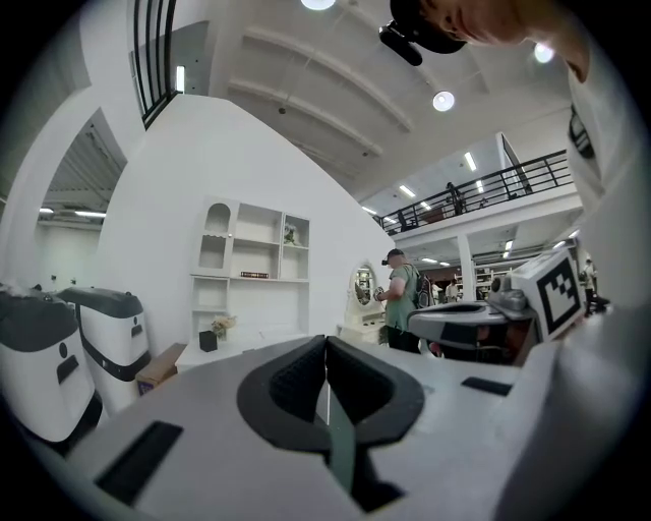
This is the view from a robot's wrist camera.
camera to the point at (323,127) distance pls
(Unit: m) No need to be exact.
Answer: Close to 4.1 metres.
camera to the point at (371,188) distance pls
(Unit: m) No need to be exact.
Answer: Close to 5.4 metres.
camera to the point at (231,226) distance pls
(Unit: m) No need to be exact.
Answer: Close to 1.1 metres.
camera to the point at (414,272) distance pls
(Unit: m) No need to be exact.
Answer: Close to 1.5 metres.
